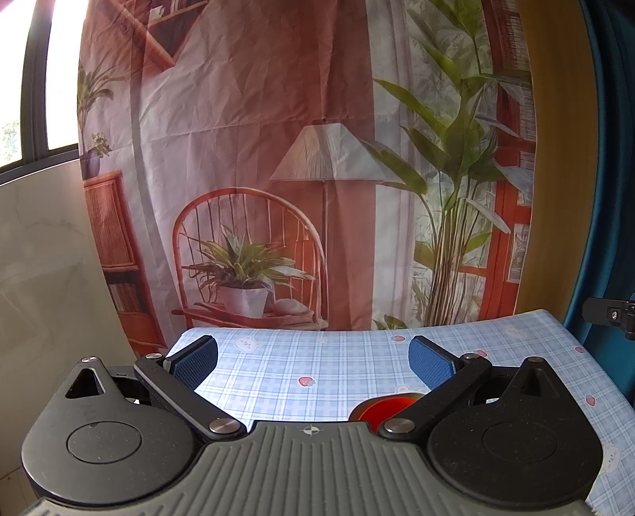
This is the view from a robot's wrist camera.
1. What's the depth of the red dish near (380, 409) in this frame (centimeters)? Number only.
36.2
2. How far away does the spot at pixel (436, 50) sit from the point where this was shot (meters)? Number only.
0.460
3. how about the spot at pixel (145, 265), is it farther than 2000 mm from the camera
no
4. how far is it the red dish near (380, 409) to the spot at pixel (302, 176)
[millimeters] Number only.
474
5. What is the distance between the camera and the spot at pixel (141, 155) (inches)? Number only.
25.2
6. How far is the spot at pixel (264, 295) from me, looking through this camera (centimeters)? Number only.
74.7
